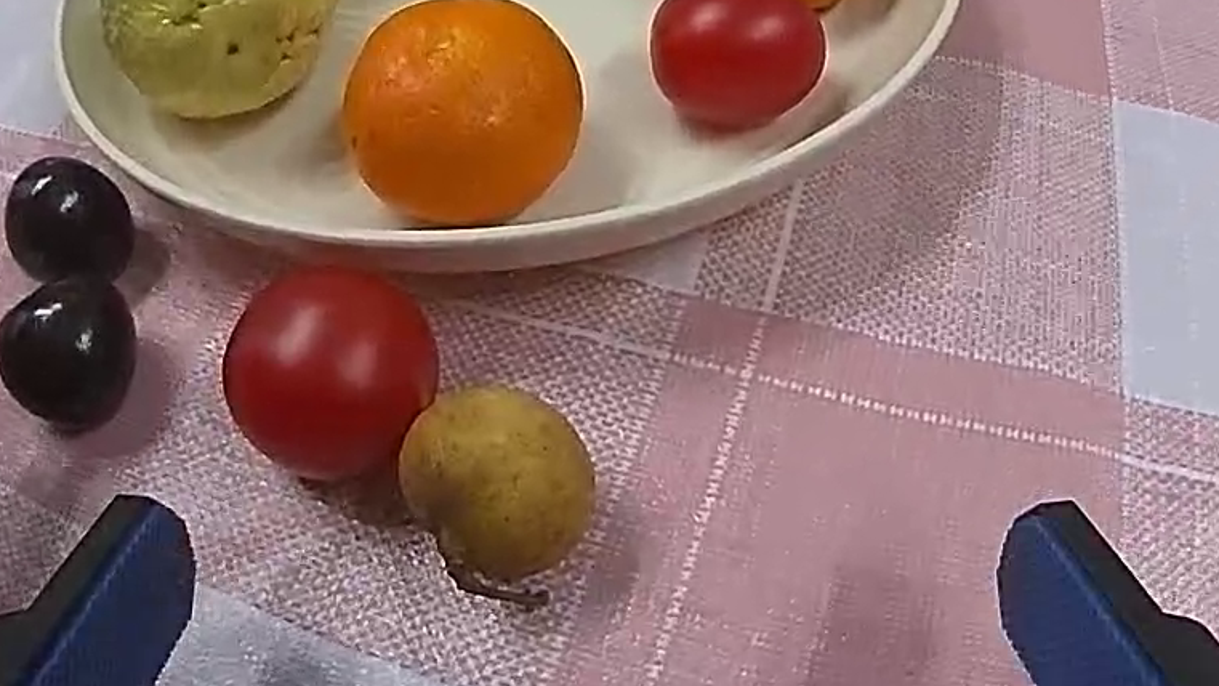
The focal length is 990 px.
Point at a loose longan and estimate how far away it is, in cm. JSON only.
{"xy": [498, 481], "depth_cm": 11.8}
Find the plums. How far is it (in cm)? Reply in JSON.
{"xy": [66, 353], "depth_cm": 13.8}
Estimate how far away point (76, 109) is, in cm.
15.9
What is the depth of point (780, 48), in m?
0.166
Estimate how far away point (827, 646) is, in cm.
12.3
